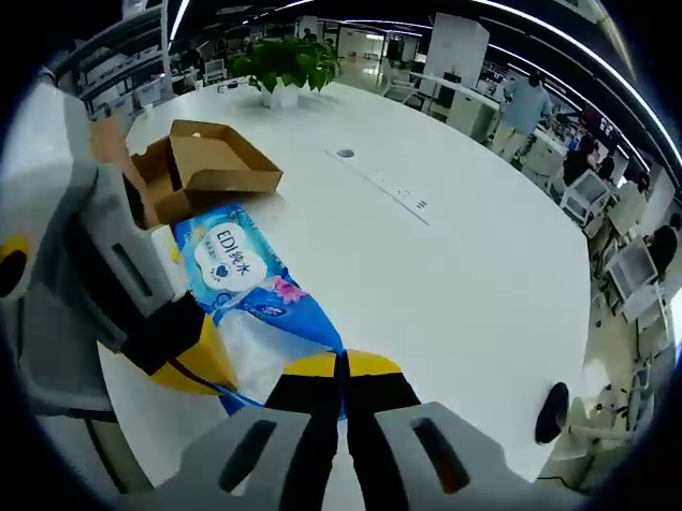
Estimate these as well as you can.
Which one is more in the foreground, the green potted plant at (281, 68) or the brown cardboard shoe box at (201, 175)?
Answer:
the brown cardboard shoe box
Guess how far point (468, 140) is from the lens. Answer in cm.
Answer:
66.8 centimetres
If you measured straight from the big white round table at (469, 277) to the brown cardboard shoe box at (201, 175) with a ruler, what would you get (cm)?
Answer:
40.0 centimetres
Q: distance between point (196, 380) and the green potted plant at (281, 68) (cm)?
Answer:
78.5 centimetres
